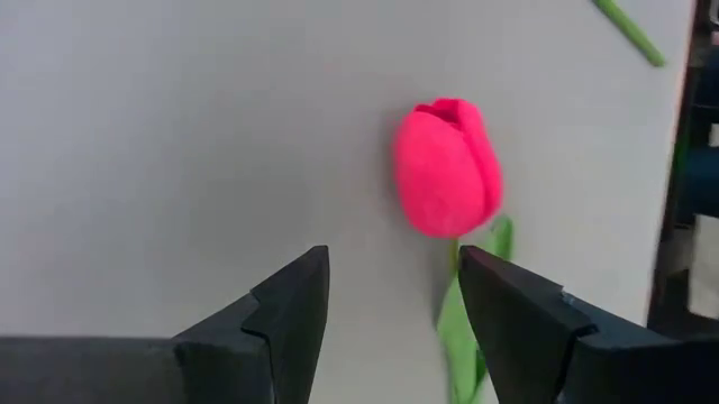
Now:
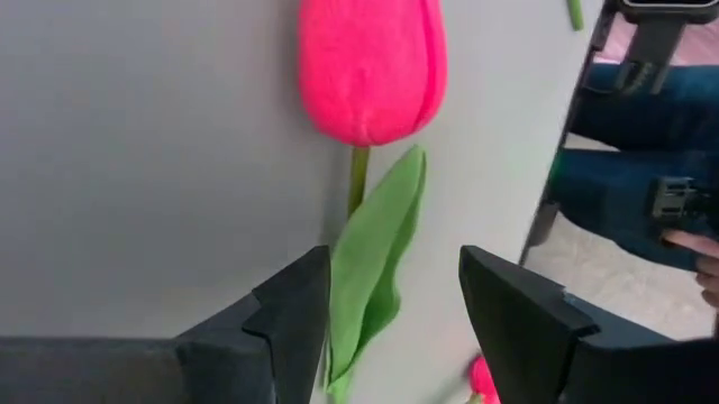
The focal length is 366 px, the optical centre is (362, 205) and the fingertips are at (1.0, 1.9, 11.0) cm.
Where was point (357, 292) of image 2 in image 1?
[465, 341]
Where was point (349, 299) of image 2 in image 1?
[461, 346]
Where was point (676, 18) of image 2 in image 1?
out of view
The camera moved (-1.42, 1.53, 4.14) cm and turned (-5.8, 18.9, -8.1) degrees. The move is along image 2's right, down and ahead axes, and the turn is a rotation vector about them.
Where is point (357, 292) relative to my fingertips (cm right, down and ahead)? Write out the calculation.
In image 1: (465, 341)
Lens distortion: small
Without the rotation = (465, 341) rotated by (5.8, -18.9, 8.1) degrees = (324, 301)
Parallax in x = 324 - 357 = -33 px
Pixels from centre = 324 - 362 = -38 px
Depth = (focal length * move right - pixels from centre * move ahead) / parallax = (366 * (-1.42) - (-38) * 4.14) / (-33) = (-519.72 - (-157.32)) / (-33) = -362.4 / (-33) = 11.0 cm
Right of the camera = (x - centre x) * depth / focal length = (357 - 362) * 11.0 / 366 = -0.2 cm
Down from the camera = (y - centre y) * depth / focal length = (292 - 205) * 11.0 / 366 = 2.6 cm
Offset = (right, down, depth) - fingertips = (-0.2, 2.6, 11.0) - (1.0, 1.9, 11.0) = (-1.2, 0.7, 0.0) cm
Would the fingertips close on that exact spot? yes
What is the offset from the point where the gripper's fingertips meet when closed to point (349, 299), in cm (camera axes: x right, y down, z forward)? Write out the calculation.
In image 1: (461, 346)
Lens distortion: small
Without the rotation = (461, 346) rotated by (5.8, -18.9, 8.1) degrees = (320, 305)
Parallax in x = 320 - 349 = -29 px
Pixels from centre = 320 - 362 = -42 px
Depth = (focal length * move right - pixels from centre * move ahead) / parallax = (366 * (-1.42) - (-42) * 4.14) / (-29) = (-519.72 - (-173.88)) / (-29) = -345.84 / (-29) = 11.9 cm
Right of the camera = (x - centre x) * depth / focal length = (349 - 362) * 11.9 / 366 = -0.4 cm
Down from the camera = (y - centre y) * depth / focal length = (299 - 205) * 11.9 / 366 = 3.1 cm
Offset = (right, down, depth) - fingertips = (-0.4, 3.1, 11.9) - (1.0, 1.9, 11.0) = (-1.4, 1.2, 0.9) cm
Would the fingertips close on that exact spot? maybe
